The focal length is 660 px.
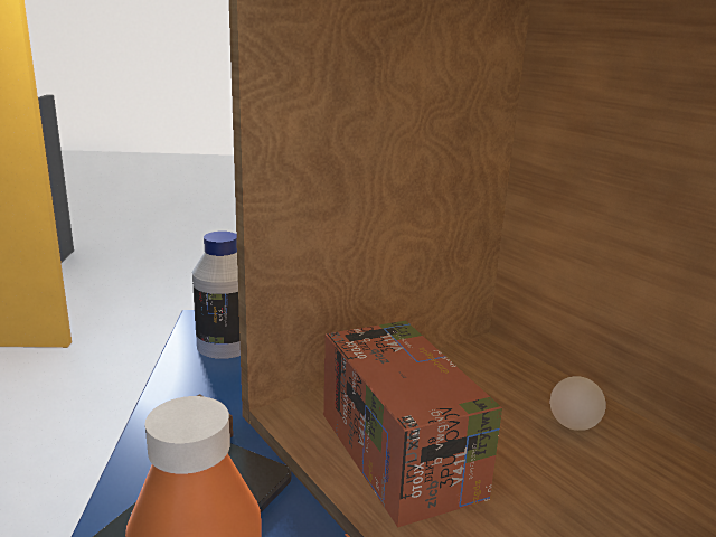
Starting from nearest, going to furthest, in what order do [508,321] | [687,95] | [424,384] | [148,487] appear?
[148,487]
[424,384]
[687,95]
[508,321]

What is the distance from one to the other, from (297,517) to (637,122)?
0.362 m

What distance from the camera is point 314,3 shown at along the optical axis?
1.391ft

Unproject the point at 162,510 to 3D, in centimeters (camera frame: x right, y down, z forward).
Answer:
(-7.1, 8.8, 23.7)

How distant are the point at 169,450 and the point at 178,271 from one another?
104.44 inches

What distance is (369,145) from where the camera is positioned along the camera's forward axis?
0.486 m

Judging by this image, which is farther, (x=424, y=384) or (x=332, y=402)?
(x=332, y=402)

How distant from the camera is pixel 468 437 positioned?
391 mm

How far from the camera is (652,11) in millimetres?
450

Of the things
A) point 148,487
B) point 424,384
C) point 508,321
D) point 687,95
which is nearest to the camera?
point 148,487

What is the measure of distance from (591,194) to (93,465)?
1.478 metres

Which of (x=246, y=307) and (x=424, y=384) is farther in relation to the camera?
(x=246, y=307)

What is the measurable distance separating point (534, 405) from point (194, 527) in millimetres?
350

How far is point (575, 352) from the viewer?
55.9cm

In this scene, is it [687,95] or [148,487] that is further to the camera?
[687,95]

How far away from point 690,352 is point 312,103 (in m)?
0.322

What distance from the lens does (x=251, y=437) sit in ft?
1.610

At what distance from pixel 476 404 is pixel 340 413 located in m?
0.110

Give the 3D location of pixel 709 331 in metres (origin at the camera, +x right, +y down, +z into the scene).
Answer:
(0.246, 0.044, 0.458)

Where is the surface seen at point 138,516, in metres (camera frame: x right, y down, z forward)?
(-0.082, 0.093, 0.245)

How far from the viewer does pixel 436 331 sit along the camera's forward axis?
597 mm

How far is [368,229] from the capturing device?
0.512 meters

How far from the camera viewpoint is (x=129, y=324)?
7.586 ft
